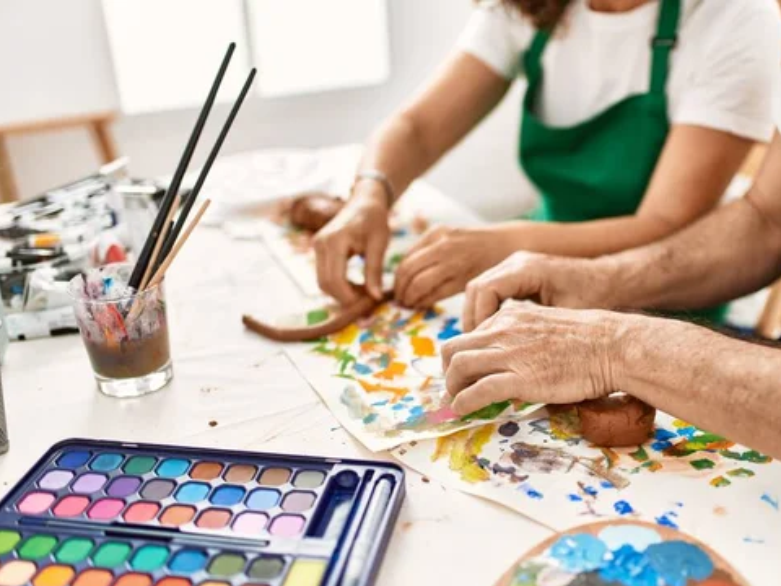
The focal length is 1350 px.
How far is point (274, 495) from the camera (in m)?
0.956
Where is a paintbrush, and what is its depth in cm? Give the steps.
Pixel: (178, 176)
Endpoints: (132, 287), (233, 46)
Size in pixels = sqrt((233 - 132)^2 + (287 - 46)^2) = 261 px
Physical size: about 21.3 cm
Depth = focal length * physical size / size in pixels = 1350 * 21.3 / 261 = 110.2 cm
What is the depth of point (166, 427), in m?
1.069
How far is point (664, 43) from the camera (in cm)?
141.1
